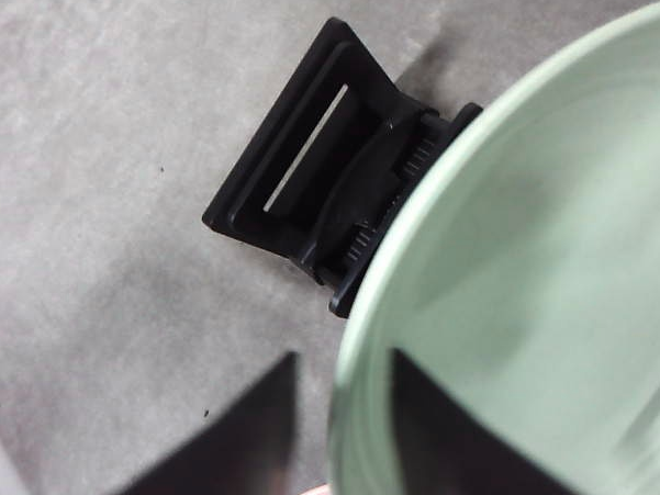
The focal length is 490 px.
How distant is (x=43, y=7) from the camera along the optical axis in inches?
19.42

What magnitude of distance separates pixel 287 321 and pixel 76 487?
206 millimetres

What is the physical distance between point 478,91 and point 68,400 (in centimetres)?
35.6

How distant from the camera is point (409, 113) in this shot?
0.260m

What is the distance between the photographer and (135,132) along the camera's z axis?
1.303ft

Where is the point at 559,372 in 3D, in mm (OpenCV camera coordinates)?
(75, 41, 161)

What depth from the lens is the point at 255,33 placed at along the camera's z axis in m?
0.359

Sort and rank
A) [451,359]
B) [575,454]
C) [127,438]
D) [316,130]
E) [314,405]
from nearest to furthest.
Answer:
[451,359], [575,454], [316,130], [314,405], [127,438]

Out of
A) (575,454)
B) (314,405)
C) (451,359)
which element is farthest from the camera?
(314,405)

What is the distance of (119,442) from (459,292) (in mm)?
304

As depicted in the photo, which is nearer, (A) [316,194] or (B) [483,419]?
(B) [483,419]

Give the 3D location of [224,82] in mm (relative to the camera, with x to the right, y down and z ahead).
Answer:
(-77, -120, 364)

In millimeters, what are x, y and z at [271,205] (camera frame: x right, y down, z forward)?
(-30, -22, 258)

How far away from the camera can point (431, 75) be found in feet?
0.952

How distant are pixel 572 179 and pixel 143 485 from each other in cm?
12.3

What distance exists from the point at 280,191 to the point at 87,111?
26.5 centimetres

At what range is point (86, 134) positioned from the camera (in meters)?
0.425

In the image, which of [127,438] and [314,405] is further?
[127,438]

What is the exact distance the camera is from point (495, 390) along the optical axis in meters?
0.153

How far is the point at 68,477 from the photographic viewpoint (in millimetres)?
361

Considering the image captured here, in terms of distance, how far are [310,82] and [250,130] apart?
12.8cm

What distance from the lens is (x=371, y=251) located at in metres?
0.237

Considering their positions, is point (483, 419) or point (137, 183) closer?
point (483, 419)
